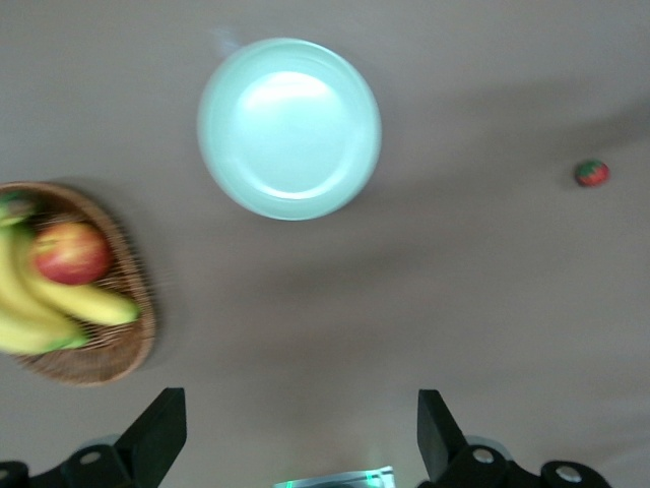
- Which half of a mirrored copy of this photo contains the red-yellow apple, right or left? Answer in JSON.
- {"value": "right"}
- Which direction, left or right, would the red-yellow apple travel in this view if relocated to the gripper's other side? Answer in JSON.
- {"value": "right"}
